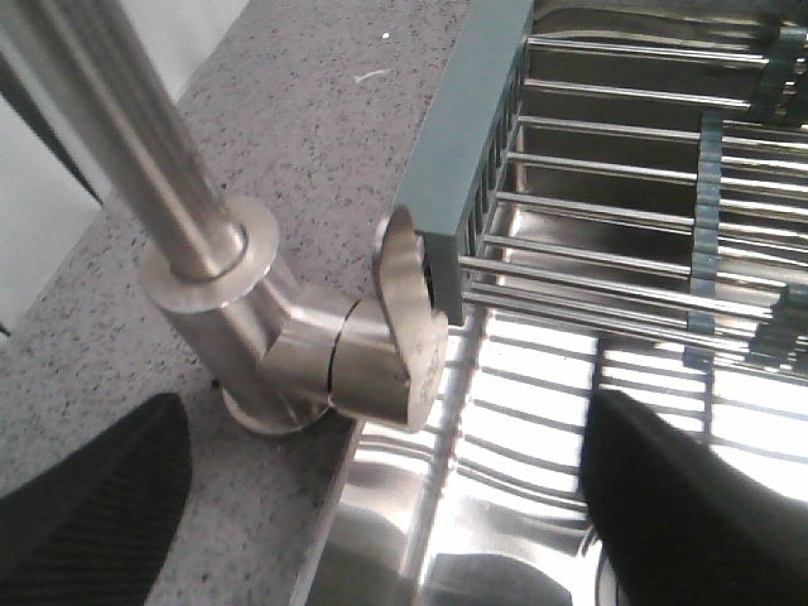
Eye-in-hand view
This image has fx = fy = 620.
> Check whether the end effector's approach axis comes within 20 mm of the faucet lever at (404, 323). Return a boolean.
true
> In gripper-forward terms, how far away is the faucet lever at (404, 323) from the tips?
60 mm
